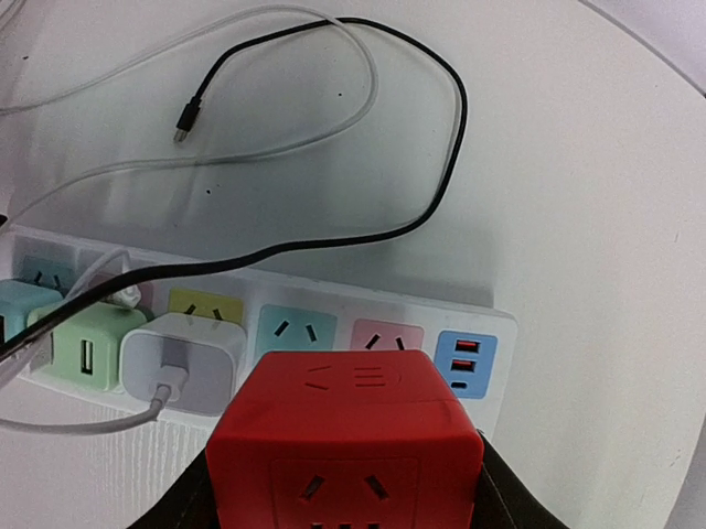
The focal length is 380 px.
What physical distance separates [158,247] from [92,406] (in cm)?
10.1

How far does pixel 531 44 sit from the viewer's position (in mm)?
226

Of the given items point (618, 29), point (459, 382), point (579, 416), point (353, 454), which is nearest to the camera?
point (353, 454)

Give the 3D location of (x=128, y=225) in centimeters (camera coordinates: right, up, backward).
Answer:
(-11.6, 2.1, -18.0)

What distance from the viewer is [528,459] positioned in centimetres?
21.6

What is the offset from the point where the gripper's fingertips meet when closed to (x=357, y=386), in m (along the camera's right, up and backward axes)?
(0.004, 0.021, -0.001)

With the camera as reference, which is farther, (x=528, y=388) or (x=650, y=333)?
(x=650, y=333)

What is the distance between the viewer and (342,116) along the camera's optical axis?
201mm

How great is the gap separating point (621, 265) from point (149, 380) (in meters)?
0.301

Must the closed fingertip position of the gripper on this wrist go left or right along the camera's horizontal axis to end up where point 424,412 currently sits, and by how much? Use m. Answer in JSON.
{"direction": "right", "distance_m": 0.018}

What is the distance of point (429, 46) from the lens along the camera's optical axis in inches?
8.33

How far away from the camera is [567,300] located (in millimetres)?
223

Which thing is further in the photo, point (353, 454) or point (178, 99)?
point (178, 99)

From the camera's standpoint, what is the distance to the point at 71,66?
17.4cm

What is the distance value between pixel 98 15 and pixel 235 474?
274 millimetres

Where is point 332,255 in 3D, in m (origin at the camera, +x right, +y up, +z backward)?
(-0.007, 0.005, -0.198)

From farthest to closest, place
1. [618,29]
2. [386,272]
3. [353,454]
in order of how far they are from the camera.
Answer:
[618,29]
[386,272]
[353,454]

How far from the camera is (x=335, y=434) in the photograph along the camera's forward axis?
7.0cm

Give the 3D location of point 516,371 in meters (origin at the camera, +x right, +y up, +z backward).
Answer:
(0.107, -0.067, -0.215)

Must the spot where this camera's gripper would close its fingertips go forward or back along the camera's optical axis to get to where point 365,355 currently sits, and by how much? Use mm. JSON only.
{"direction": "forward", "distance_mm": 25}

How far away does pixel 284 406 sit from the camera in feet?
0.270

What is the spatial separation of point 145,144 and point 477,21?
9.12 inches

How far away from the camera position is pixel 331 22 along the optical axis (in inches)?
7.92

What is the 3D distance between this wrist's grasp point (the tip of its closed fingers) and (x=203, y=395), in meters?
0.052

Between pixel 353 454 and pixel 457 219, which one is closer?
pixel 353 454

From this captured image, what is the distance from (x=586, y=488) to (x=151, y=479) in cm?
31.6

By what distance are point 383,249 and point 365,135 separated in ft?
0.213
